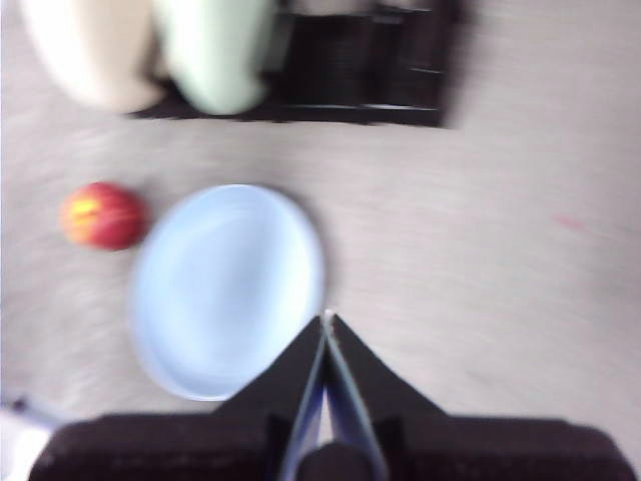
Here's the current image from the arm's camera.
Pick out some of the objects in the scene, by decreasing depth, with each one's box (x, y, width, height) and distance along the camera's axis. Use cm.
- red apple: [61, 182, 86, 68]; 44.8 cm
- light blue plate: [131, 185, 194, 215]; 43.8 cm
- light green cup: [155, 0, 121, 114]; 36.3 cm

